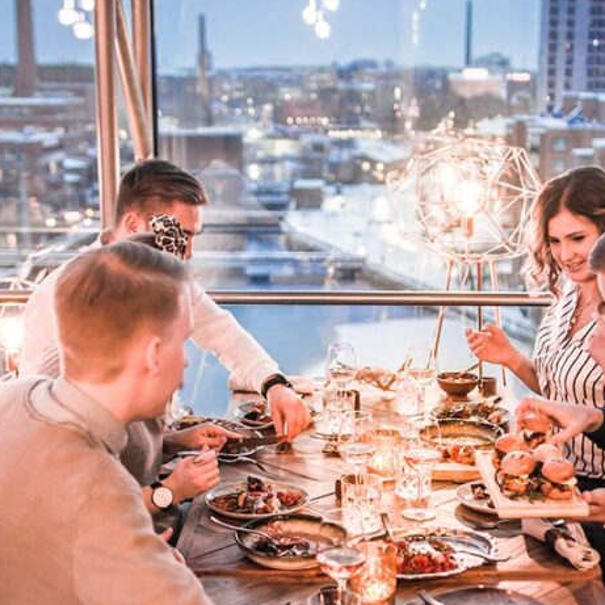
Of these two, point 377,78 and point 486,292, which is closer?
point 486,292

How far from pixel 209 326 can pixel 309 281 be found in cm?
178

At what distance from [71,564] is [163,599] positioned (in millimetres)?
169

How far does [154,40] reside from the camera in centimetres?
419

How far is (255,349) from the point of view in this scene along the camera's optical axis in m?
2.85

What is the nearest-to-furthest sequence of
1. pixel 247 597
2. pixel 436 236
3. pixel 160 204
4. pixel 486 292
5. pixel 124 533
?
1. pixel 124 533
2. pixel 247 597
3. pixel 160 204
4. pixel 486 292
5. pixel 436 236

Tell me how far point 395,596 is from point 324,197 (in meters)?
3.07

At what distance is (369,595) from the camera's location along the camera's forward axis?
5.28ft

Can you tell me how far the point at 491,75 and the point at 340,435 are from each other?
2501mm

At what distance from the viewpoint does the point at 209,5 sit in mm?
4225

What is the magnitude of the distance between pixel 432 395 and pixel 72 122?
244 cm

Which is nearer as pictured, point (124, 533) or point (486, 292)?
point (124, 533)

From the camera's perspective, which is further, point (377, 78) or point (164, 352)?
point (377, 78)

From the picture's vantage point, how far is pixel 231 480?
2.19m

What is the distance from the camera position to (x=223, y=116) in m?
4.42

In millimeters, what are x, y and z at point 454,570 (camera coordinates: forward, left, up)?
(1708, -271, -474)

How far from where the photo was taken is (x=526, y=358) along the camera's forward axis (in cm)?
288

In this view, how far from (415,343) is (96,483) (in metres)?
1.40

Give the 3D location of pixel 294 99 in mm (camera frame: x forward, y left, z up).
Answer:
(4402, 37, 949)

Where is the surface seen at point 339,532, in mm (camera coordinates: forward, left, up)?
(1871, -72, -443)

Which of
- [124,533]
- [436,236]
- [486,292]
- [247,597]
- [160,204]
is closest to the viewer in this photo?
[124,533]

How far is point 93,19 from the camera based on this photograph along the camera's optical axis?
3.31 metres

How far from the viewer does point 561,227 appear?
8.95 feet
